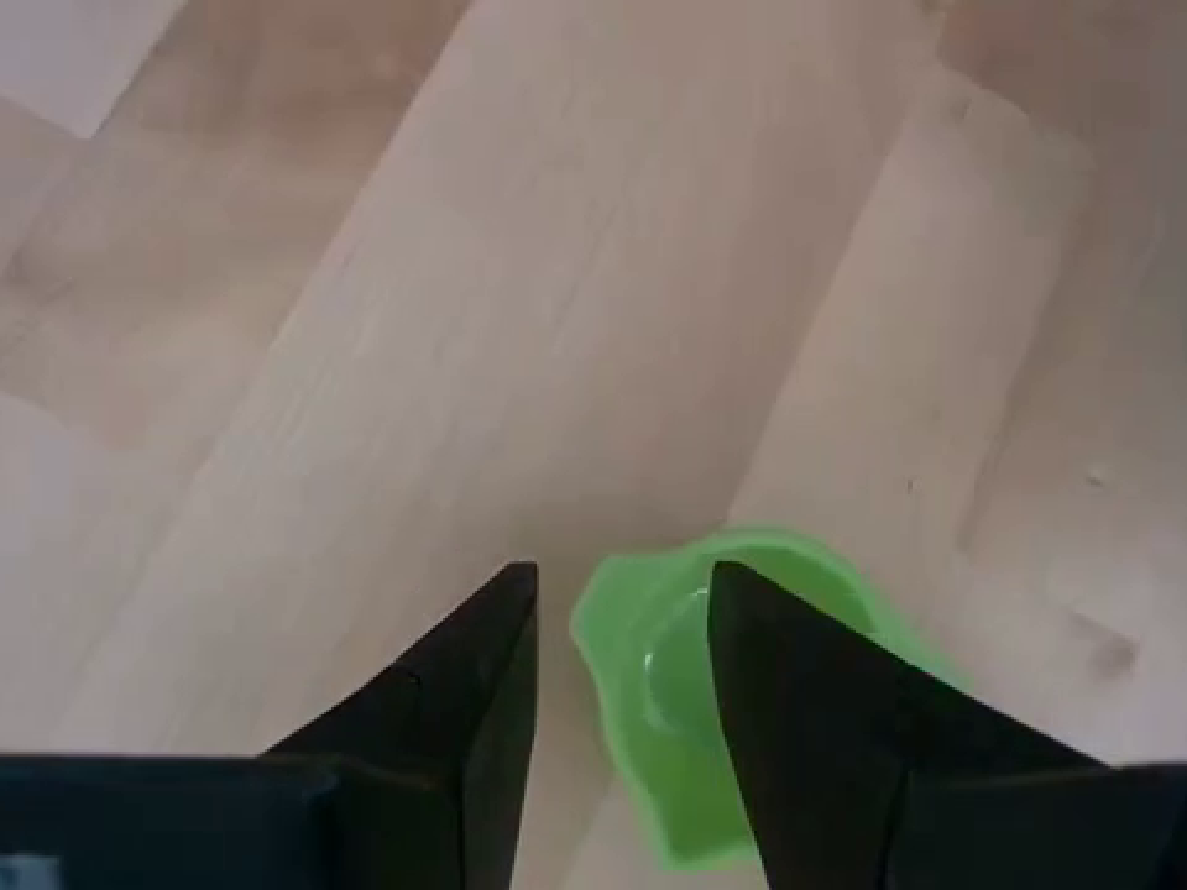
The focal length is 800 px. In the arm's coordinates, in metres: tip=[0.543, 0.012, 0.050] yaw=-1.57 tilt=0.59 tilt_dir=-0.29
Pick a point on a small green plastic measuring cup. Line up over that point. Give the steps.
Small green plastic measuring cup: pixel (641, 614)
Where the gripper would land: (575, 599)
Error right in the image ≈ 0.011 m
Error up in the image ≈ -0.002 m
Image right, in the arm's axes = (cos(yaw), sin(yaw)) = (cos(-1.57), sin(-1.57)) = (0.001, -1.000)
Image up, in the arm's axes = (-sin(yaw), cos(yaw)) = (1.000, 0.001)
Move = error right × image right + error up × image up = 0.011 × (0.001, -1.000) + (-0.002) × (1.000, 0.001) = (-0.002, -0.011) m
Target = tip + move = (0.543, 0.012) + (-0.002, -0.011) = (0.541, 0.001) m
Length of the move = √((-0.002)² + (-0.011)²) = 0.011 m
Lined up to begin with (within 0.02 m)? 0.011 < 0.02, so yes
